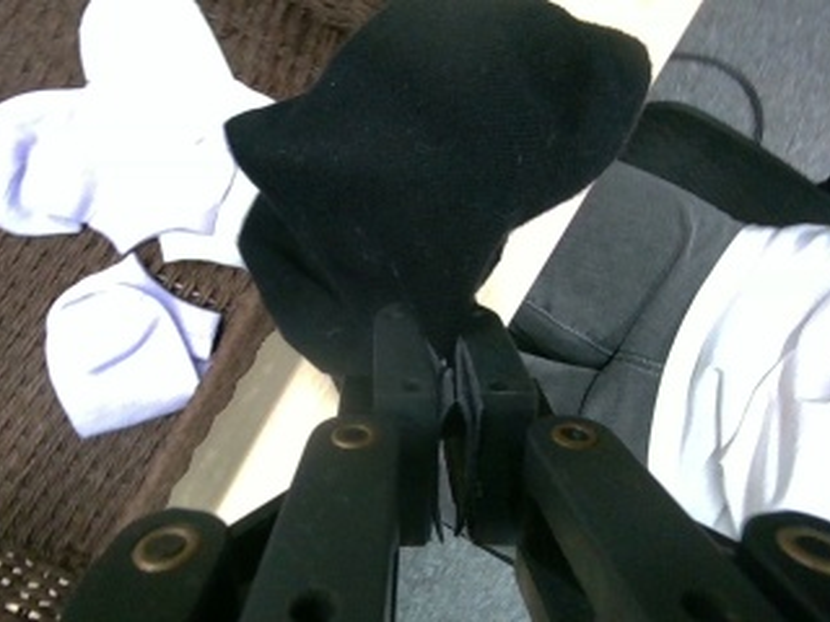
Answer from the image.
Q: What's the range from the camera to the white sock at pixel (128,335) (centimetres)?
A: 33.2 centimeters
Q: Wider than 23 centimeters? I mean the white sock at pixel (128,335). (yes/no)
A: no
